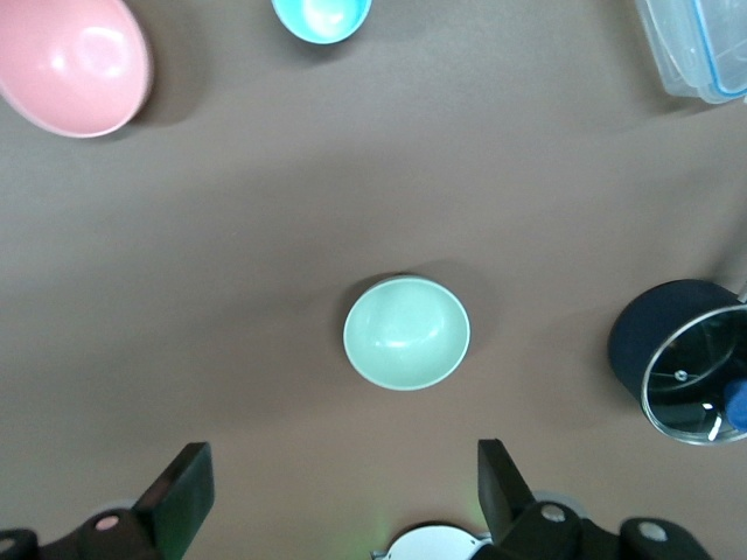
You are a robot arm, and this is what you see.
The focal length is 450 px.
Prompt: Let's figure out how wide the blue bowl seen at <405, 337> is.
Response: 13.7 centimeters

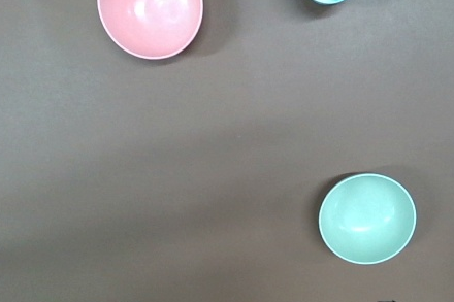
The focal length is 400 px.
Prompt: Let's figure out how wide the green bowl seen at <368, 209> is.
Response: 14.0 centimeters

